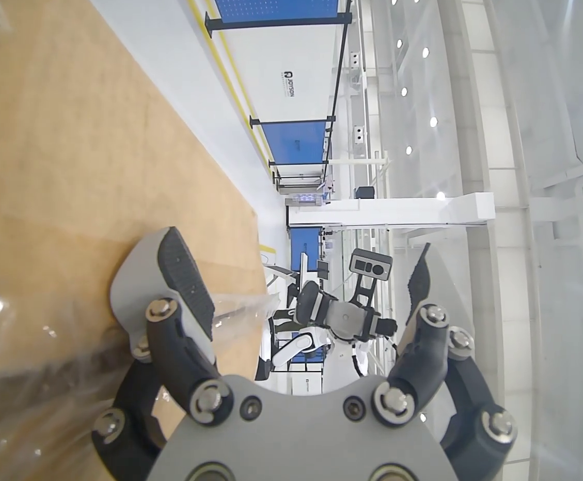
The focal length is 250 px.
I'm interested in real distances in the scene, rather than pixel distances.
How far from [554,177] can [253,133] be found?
5061mm

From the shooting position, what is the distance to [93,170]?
0.084m

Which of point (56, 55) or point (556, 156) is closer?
point (56, 55)

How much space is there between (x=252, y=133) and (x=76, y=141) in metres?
3.648

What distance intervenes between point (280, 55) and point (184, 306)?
8.946ft

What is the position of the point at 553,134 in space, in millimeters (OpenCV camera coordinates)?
(4502, -1824, 3670)

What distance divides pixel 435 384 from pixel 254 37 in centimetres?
266.6

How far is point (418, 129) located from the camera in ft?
19.722

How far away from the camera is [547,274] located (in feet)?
13.027

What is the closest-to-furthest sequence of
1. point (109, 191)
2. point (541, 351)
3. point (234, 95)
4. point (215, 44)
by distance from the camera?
point (109, 191), point (215, 44), point (234, 95), point (541, 351)

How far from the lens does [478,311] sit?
4.900m

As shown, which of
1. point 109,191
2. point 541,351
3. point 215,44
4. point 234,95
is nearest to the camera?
point 109,191

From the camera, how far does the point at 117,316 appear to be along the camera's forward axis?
0.268 feet

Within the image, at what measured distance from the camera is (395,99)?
6.433 m

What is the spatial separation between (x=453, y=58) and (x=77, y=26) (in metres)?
7.400

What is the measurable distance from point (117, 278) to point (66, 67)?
68mm

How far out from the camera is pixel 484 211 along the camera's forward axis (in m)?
4.366

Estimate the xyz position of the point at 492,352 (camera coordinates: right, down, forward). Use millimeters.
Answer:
(3969, 2232, 4547)

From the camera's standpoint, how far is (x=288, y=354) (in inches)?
108.63

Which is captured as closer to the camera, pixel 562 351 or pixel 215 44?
pixel 215 44

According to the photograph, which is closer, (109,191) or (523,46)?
(109,191)

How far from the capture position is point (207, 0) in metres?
1.736

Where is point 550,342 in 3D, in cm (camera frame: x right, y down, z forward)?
(453.7, 181.9, 383.5)
